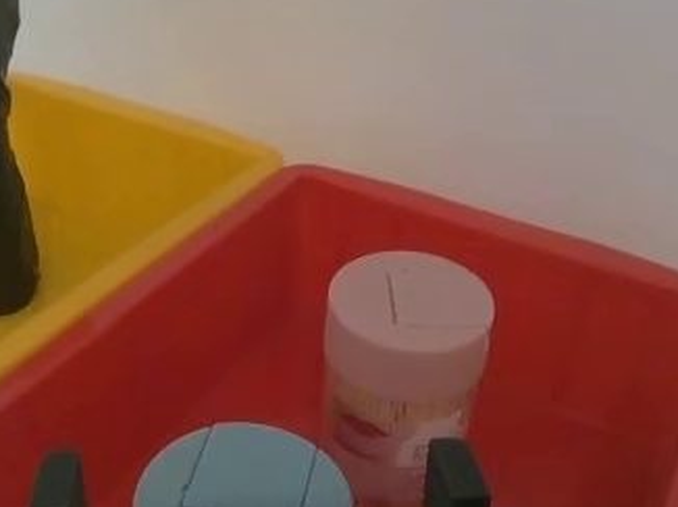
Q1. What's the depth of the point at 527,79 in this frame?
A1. 38.1 cm

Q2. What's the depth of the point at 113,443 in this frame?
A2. 28.0 cm

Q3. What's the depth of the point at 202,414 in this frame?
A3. 32.3 cm

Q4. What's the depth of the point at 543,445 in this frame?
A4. 32.4 cm

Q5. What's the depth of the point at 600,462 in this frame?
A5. 32.0 cm

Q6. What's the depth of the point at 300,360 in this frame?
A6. 35.6 cm

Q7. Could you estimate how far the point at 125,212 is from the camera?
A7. 42.4 cm

